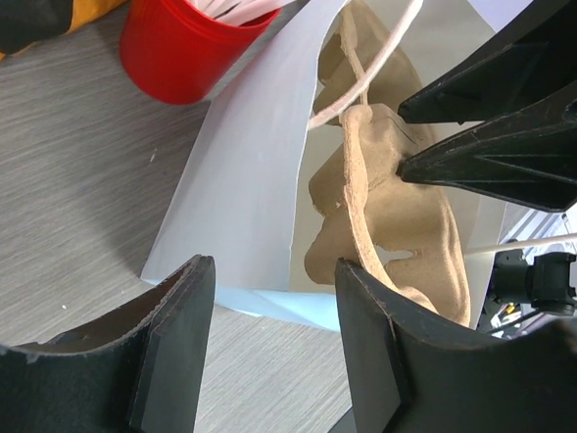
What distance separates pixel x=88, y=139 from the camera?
0.359 meters

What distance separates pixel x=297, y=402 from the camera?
0.443 meters

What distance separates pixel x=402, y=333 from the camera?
0.074 meters

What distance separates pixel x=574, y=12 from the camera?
0.162 meters

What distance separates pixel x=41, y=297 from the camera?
0.326 meters

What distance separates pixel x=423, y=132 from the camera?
0.231 meters

